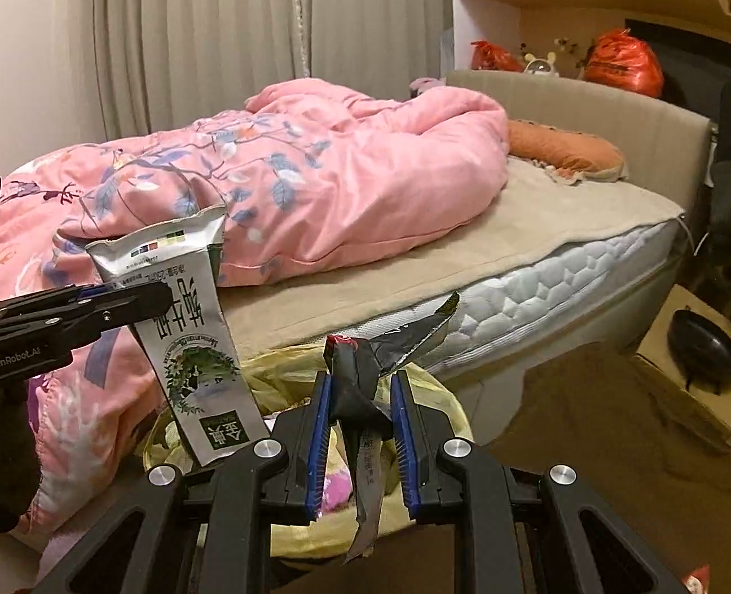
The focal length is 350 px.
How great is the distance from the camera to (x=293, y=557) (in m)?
0.185

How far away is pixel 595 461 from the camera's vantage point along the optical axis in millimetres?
220

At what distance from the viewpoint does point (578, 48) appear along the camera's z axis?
130.5 centimetres

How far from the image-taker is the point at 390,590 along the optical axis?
0.533ft

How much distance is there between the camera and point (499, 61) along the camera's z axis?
4.772 ft

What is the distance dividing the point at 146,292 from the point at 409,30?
109.01 inches

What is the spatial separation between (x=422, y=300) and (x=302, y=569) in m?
0.322

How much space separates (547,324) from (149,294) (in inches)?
20.51

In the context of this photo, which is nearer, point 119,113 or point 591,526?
point 591,526

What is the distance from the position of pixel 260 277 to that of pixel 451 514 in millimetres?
377

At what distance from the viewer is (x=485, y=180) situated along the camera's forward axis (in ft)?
1.808

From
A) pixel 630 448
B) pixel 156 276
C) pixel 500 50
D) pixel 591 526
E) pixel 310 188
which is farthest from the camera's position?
pixel 500 50

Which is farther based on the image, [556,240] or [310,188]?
[556,240]

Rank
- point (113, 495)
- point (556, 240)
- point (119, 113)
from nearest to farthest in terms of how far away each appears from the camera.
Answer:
1. point (113, 495)
2. point (556, 240)
3. point (119, 113)

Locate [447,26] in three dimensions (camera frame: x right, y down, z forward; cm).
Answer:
(65.0, -210.8, 207.0)

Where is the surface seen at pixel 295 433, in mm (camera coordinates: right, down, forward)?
(-19, 37, 88)

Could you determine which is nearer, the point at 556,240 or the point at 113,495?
the point at 113,495

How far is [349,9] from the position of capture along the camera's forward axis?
5.927ft

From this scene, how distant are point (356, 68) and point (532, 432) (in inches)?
99.21

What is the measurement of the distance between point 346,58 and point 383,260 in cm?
222.0

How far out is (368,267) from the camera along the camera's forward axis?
47.2 cm

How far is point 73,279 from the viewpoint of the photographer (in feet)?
0.879

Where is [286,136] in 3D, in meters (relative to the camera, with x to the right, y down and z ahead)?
(-0.110, -0.226, 0.447)
